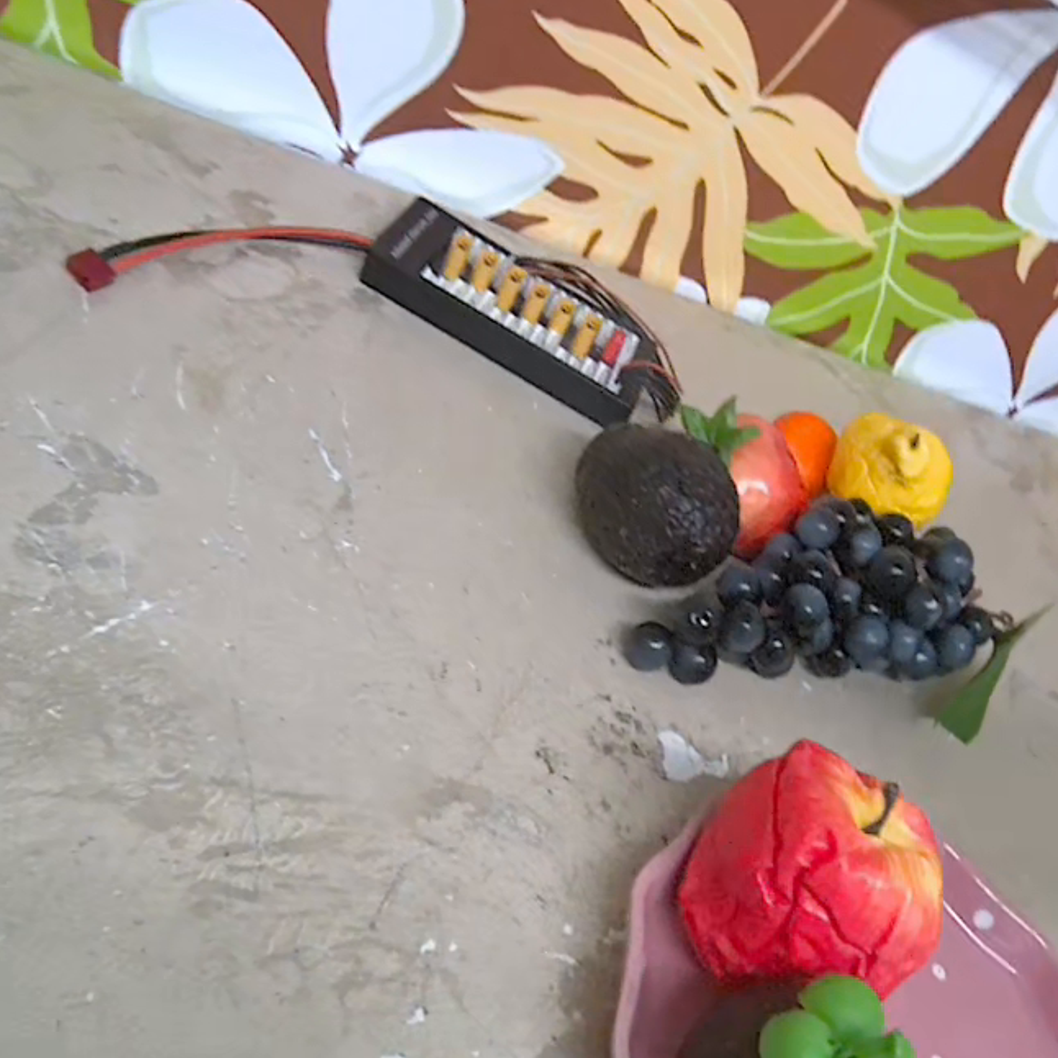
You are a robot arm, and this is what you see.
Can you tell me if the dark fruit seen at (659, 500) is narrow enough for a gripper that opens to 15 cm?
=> yes
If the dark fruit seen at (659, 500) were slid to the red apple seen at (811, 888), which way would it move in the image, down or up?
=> down
